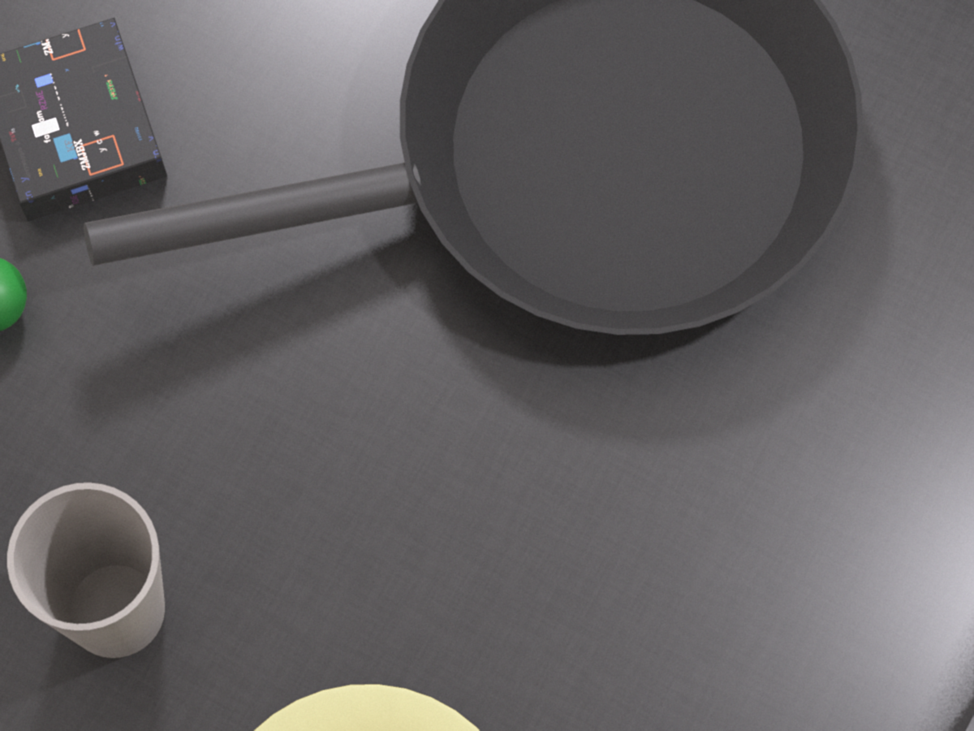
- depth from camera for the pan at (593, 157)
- ~1.45 metres
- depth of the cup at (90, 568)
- ~1.38 metres
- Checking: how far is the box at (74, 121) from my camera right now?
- ~1.44 metres
